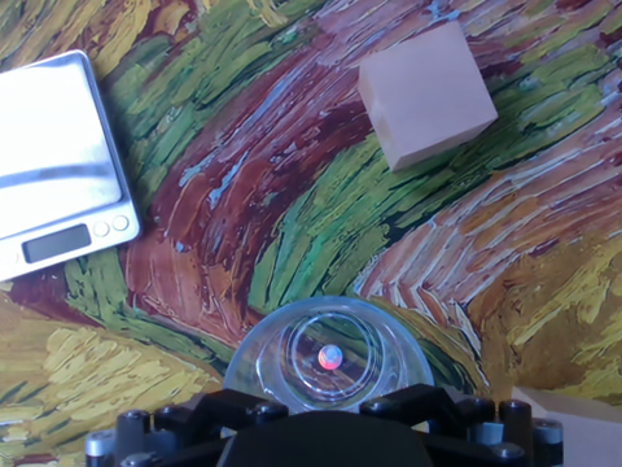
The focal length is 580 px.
the point at (x=500, y=155) distance from the cup at (x=329, y=357) - 0.169 m
the cup at (x=329, y=357) z distance from camera - 0.369 m
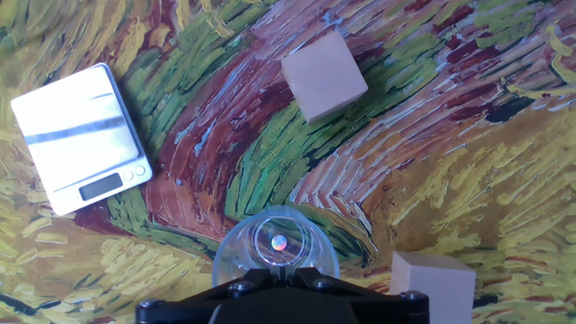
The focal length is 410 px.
the cup at (x=277, y=243) distance from the point at (x=0, y=121) - 0.306 m
the cup at (x=277, y=243) z distance from camera - 0.419 m
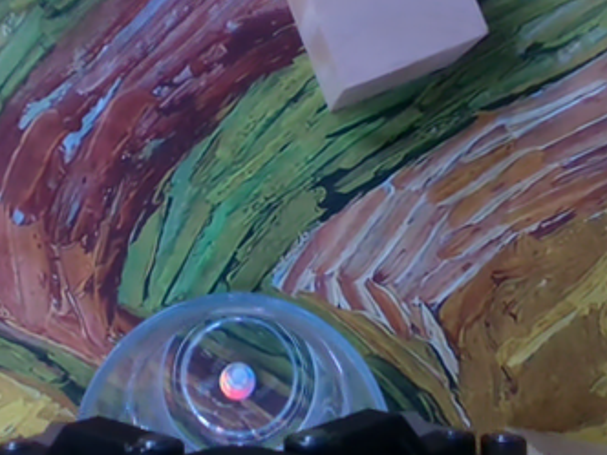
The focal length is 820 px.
the point at (x=551, y=55) distance from the cup at (x=229, y=377) - 0.199 m
the cup at (x=229, y=377) z distance from camera - 0.356 m
